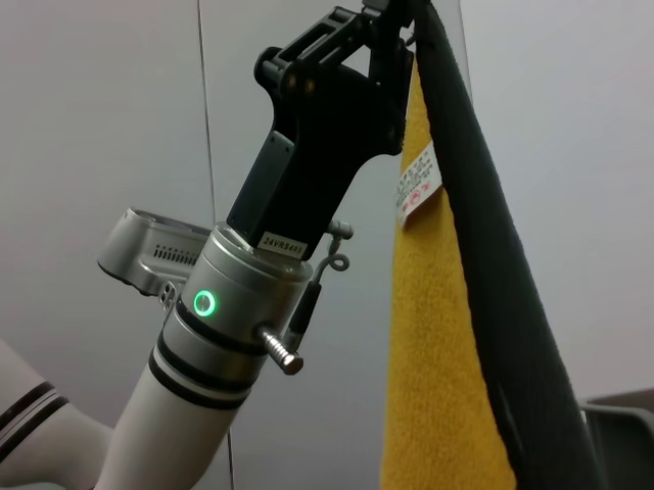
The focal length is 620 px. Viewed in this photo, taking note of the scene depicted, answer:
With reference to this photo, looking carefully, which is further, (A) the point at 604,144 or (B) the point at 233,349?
(A) the point at 604,144

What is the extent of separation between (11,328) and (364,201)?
17.64 inches

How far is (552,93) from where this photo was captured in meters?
0.799

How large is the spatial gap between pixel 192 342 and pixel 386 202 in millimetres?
578

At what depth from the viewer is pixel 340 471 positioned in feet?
2.453

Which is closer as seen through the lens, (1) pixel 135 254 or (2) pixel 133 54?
(1) pixel 135 254

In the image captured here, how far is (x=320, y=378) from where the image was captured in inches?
30.32

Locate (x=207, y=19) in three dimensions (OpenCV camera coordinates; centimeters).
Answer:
(-16.4, -29.5, 81.0)

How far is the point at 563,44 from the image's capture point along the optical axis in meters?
0.781

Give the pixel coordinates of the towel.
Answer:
[434,357]

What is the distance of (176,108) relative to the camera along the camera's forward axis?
78.1cm

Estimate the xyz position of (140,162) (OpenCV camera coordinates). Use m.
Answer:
(-0.236, -0.102, 0.758)

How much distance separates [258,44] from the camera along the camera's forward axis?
0.830 m

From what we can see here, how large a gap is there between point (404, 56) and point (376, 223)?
1.894 ft

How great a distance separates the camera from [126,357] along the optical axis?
71.4 centimetres

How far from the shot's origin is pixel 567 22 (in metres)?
0.773

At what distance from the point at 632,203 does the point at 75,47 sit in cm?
67.1
